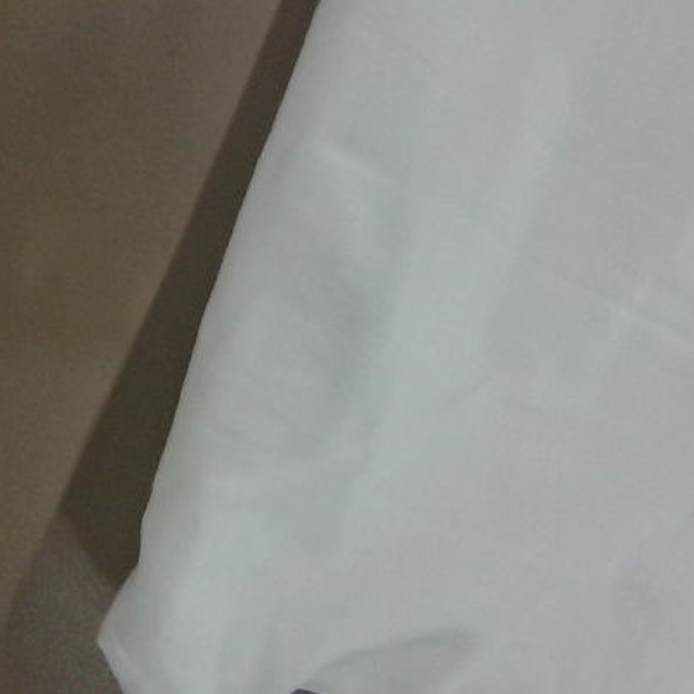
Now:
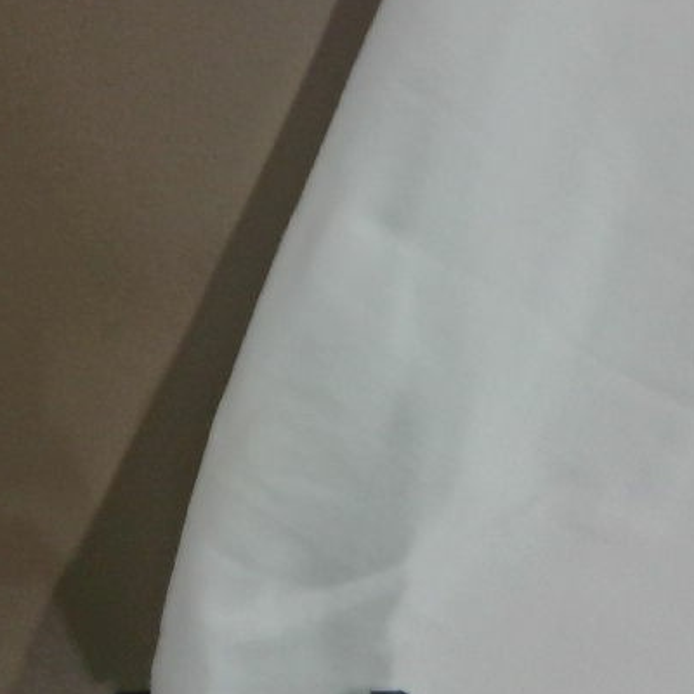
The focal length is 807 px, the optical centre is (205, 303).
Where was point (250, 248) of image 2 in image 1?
[231, 175]
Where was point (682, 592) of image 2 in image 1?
[604, 457]
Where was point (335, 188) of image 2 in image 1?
[303, 119]
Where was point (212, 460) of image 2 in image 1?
[204, 358]
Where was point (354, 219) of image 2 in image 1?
[320, 146]
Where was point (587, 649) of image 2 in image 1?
[524, 507]
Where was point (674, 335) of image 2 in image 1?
[596, 238]
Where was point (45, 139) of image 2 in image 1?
[49, 84]
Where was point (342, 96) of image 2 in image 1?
[307, 37]
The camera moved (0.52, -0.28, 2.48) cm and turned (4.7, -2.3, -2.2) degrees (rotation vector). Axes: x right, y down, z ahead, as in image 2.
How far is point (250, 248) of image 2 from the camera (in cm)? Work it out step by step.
Match in image 1: (231, 175)
Lens distortion: small
Without the rotation = (231, 175) rotated by (-4.7, 2.3, 2.2) degrees = (267, 244)
Parallax in x = 267 - 250 = 17 px
Pixels from centre = 267 - 205 = 62 px
Depth = (focal length × move right - pixels from centre × move ahead) / parallax = (807 × 0.52 - 62 × 2.48) / 17 = (419.64 - 153.76) / 17 = 265.88 / 17 = 15.6 cm
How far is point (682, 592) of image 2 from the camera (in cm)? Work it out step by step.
Match in image 1: (604, 457)
Lens distortion: small
Without the rotation = (604, 457) rotated by (-4.7, 2.3, 2.2) degrees = (646, 548)
Parallax in y = 548 - 592 = -44 px
Pixels from centre = 548 - 303 = 245 px
Depth = (focal length × move down - pixels from centre × move ahead) / parallax = (807 × (-0.28) - 245 × 2.48) / (-44) = (-225.96 - 607.6) / (-44) = -833.56 / (-44) = 18.9 cm
